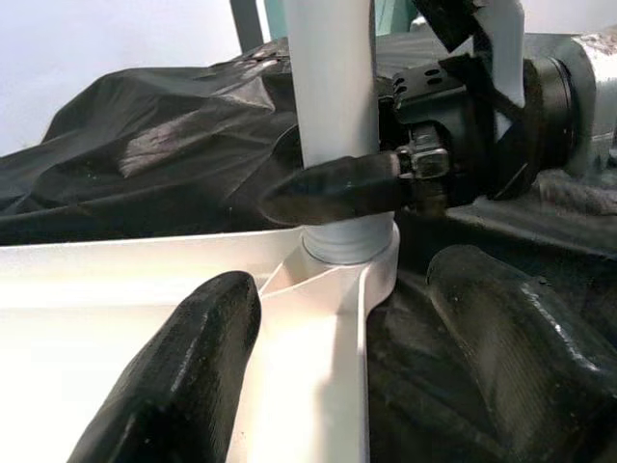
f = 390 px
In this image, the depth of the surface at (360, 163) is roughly 6 inches.
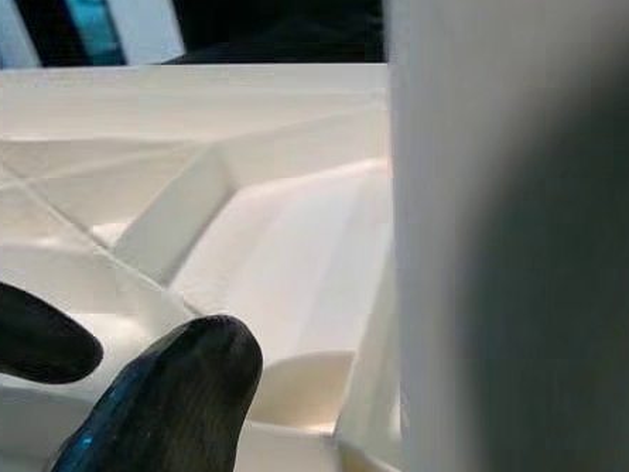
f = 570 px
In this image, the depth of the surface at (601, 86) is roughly 3 inches.
